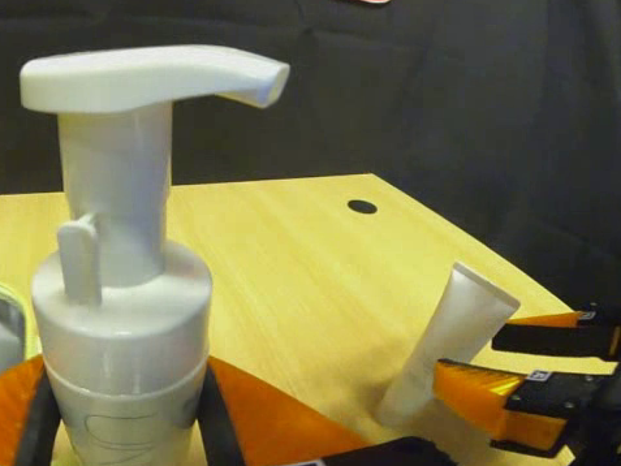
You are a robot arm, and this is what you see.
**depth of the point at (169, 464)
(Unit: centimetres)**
12.9

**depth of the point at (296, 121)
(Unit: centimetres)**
71.9

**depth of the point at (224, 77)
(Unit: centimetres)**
6.6

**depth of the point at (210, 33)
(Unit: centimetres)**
53.8

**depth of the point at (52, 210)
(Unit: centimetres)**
54.9

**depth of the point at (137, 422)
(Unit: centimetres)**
9.9

